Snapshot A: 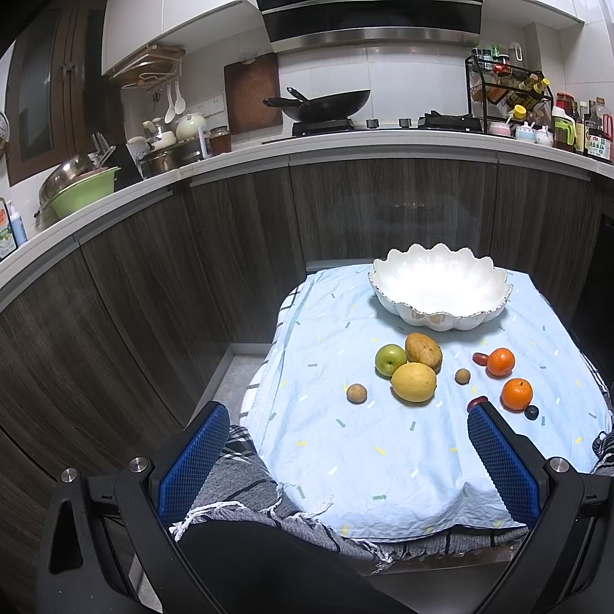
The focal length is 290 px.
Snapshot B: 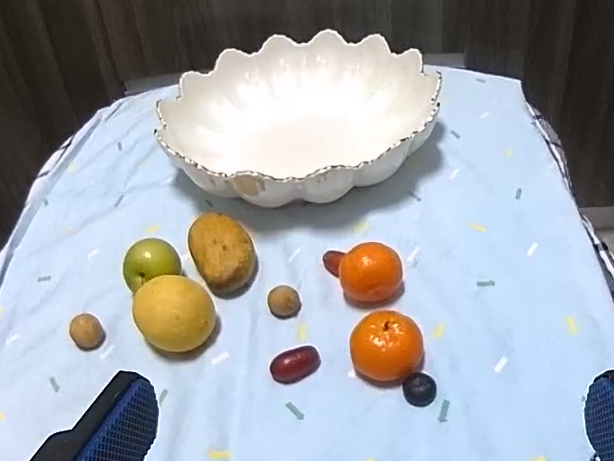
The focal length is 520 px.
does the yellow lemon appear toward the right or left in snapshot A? Right.
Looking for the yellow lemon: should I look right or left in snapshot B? Left.
